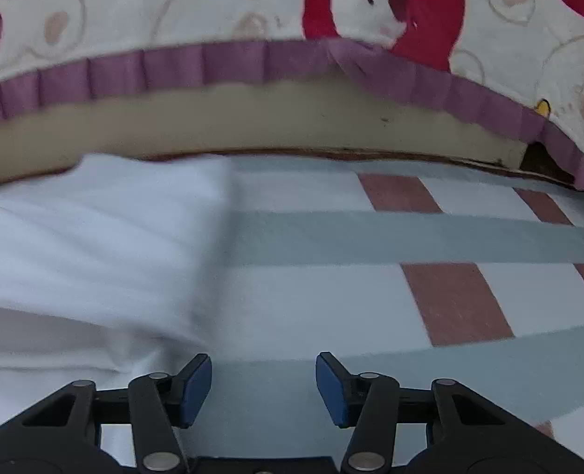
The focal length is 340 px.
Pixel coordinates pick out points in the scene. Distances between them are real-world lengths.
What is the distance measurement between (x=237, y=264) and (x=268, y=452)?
124mm

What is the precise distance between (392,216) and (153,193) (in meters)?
0.200

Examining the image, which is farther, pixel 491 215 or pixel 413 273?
pixel 491 215

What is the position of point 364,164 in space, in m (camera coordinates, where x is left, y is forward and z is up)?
(-0.077, 0.359, 0.078)

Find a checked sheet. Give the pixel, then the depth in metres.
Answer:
[455,295], 0.218 metres

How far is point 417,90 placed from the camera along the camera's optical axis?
1.025 ft

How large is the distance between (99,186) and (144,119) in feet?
0.294

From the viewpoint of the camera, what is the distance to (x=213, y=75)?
305 mm

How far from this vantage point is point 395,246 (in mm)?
254

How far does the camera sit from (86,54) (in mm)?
265

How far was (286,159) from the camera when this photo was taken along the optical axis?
35.3cm

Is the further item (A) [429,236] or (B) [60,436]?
(A) [429,236]

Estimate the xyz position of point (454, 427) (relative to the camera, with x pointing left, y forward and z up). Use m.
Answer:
(-0.038, 0.063, -0.041)

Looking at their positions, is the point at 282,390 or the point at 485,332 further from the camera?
the point at 485,332

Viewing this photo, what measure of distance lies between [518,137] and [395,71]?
0.225m

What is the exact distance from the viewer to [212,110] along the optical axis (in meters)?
0.333

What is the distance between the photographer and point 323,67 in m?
0.285

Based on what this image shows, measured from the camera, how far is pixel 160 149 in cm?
34.8
